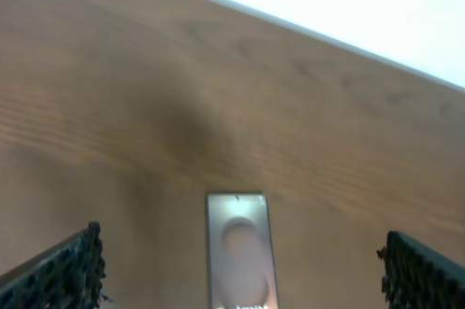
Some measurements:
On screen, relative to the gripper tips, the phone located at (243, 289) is lower.
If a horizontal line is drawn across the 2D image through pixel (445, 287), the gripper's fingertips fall above it.
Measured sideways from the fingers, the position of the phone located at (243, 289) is 0.3 inches to the left.
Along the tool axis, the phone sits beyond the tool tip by 6.3 inches.
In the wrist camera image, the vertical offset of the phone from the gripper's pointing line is 8.9 inches down.
